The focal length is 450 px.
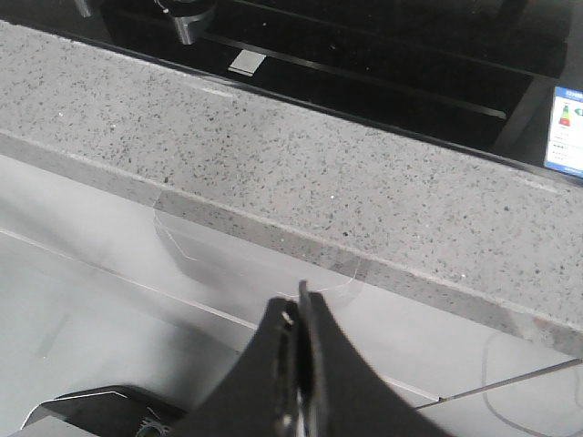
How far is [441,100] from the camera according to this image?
29.3cm

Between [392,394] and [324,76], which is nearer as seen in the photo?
[392,394]

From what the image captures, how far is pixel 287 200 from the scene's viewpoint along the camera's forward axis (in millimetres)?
266

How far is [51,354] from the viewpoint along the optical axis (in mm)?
914

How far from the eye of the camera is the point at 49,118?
0.296 metres

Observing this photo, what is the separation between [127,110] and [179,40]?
66mm

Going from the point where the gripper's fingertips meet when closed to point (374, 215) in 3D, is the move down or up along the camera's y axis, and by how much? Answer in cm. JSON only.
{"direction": "up", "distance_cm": 2.8}

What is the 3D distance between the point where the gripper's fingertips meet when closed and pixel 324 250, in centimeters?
14.6

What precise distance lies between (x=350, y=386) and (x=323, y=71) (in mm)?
263

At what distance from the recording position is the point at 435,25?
0.324 meters

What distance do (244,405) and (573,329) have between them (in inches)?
8.96

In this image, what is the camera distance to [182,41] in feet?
1.055

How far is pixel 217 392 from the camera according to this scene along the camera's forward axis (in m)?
0.073

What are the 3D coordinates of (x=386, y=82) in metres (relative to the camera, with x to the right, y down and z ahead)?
(0.066, -0.084, 0.301)

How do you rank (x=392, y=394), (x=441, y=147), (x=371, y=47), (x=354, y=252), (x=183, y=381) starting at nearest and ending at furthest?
1. (x=392, y=394)
2. (x=354, y=252)
3. (x=441, y=147)
4. (x=371, y=47)
5. (x=183, y=381)

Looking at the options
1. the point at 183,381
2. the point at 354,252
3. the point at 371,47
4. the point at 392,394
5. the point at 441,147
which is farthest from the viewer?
the point at 183,381

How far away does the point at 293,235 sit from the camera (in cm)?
26.1

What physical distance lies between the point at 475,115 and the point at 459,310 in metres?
0.123

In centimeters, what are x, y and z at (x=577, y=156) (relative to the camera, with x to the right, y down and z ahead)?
(17.2, -3.1, 26.9)

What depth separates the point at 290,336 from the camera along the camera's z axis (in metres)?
0.092

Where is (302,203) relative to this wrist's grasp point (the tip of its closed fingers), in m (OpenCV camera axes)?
(0.005, -0.035, 0.149)

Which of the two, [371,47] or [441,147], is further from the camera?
[371,47]

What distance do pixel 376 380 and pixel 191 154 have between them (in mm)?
229

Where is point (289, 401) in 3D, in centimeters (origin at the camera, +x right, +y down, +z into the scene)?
(0.0, 3.3, 7.7)

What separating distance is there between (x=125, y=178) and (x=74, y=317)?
774mm

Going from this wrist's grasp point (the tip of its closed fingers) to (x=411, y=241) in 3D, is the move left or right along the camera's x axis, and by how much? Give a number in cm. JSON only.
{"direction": "right", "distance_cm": 6.6}

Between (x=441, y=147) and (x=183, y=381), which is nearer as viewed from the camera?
(x=441, y=147)
